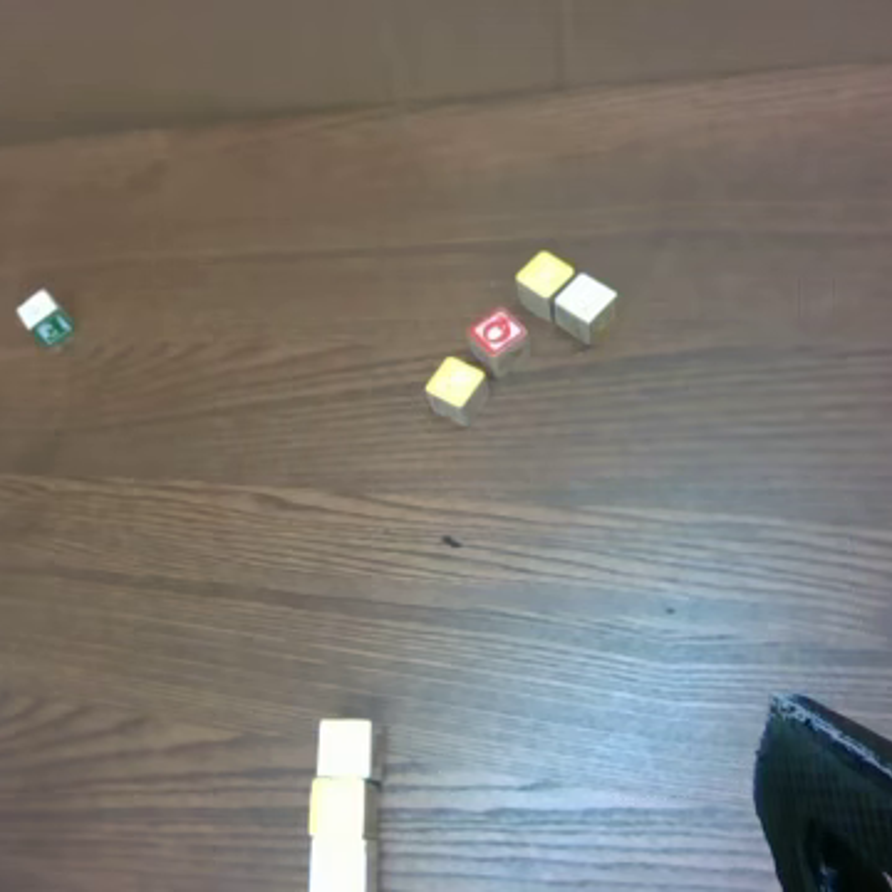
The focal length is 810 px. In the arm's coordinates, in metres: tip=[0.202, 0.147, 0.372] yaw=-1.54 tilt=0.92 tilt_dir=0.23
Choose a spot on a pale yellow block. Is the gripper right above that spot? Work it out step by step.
Pale yellow block: at (340, 794)
Where the gripper would land: (547, 820)
Gap right in the picture ≈ -0.107 m
Gap up in the picture ≈ 0.012 m
Picture right, in the arm's axes = (cos(yaw), sin(yaw)) = (cos(-1.54), sin(-1.54)) = (0.031, -1.000)
Picture up, in the arm's axes = (-sin(yaw), cos(yaw)) = (1.000, 0.031)
Move = gap right * picture right + gap up * picture up = -0.107 * (0.031, -1.000) + 0.012 * (1.000, 0.031) = (0.009, 0.107) m
New position = tip + move = (0.202, 0.147) + (0.009, 0.107) = (0.211, 0.254) m
Length of the move = sqrt(0.009^2 + 0.107^2) = 0.107 m
Lined up (within 0.02 m)? 0.107 >= 0.02, so no
